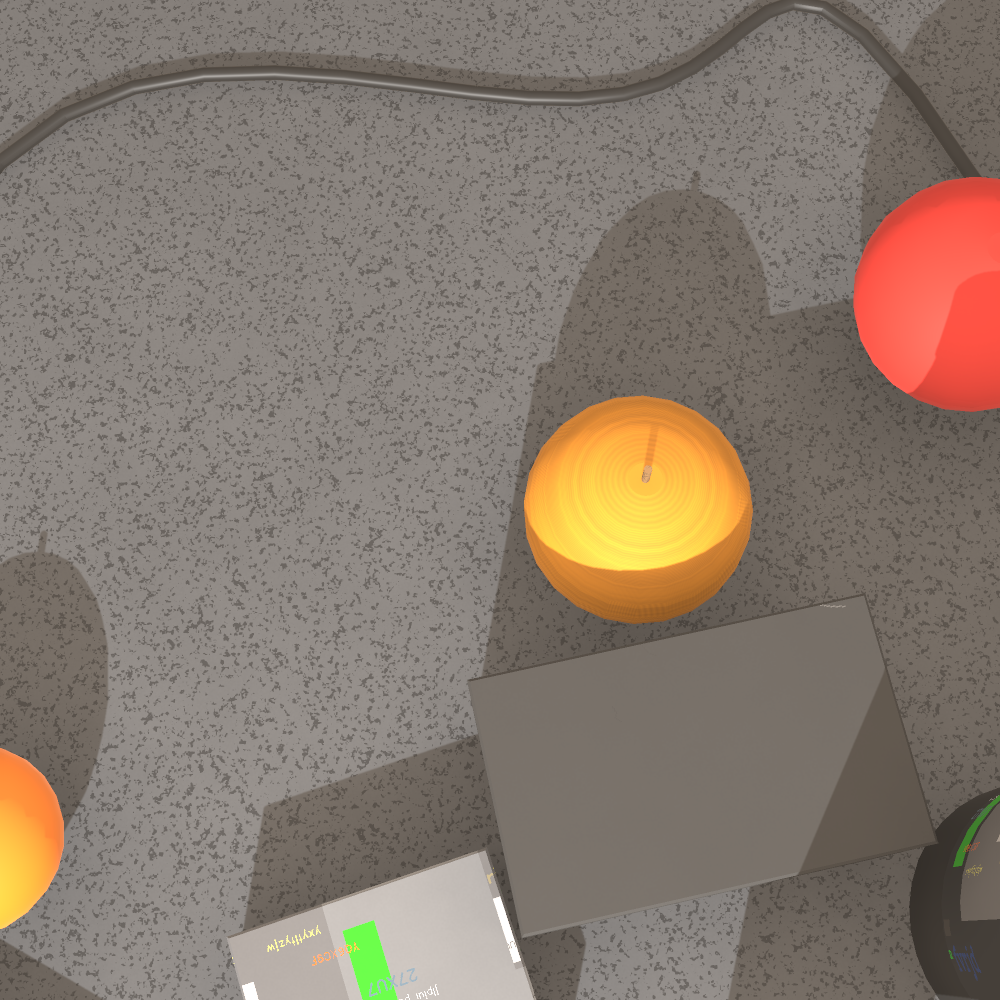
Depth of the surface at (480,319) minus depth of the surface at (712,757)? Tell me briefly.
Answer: by 12.1 cm
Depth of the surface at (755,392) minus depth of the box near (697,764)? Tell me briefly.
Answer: by 11.2 cm
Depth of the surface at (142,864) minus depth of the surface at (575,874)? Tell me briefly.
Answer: by 7.6 cm
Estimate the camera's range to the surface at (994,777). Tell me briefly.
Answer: Depth: 50.9 cm.
